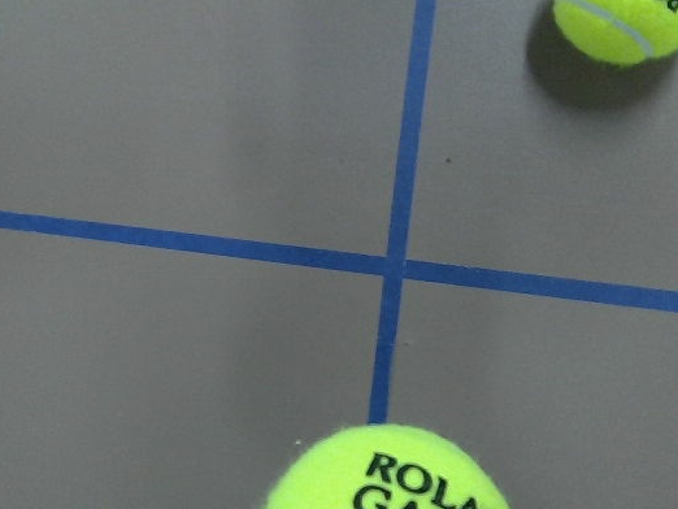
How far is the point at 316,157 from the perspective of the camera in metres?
0.32

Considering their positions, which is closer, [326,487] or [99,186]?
[326,487]

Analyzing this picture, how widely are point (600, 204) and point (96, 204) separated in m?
0.27

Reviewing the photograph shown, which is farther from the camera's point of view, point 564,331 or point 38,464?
point 38,464

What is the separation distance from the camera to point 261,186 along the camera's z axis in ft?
1.06

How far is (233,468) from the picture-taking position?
1.085 ft

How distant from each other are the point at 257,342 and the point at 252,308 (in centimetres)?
1.9

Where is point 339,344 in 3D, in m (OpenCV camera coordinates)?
(0.000, 0.048, 0.318)

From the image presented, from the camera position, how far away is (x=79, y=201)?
13.52 inches

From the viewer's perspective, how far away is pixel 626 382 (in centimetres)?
29.4

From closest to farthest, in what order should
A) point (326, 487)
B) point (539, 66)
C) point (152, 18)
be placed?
point (326, 487), point (539, 66), point (152, 18)

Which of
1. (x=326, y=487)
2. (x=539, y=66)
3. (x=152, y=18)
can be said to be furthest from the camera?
(x=152, y=18)

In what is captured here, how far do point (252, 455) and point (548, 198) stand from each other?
0.21m

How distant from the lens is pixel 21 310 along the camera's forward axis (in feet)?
1.15

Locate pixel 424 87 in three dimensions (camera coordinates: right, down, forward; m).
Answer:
(0.043, -0.085, 0.308)

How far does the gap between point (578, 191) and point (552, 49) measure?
2.78 inches

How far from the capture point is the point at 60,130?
13.55 inches

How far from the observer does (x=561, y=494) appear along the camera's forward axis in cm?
30.0

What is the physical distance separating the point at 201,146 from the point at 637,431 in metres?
0.27

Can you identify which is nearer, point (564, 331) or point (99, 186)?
point (564, 331)

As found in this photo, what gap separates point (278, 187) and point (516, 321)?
14.2cm

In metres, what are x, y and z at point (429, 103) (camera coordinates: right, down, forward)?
(0.046, -0.077, 0.308)

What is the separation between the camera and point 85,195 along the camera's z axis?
1.124ft
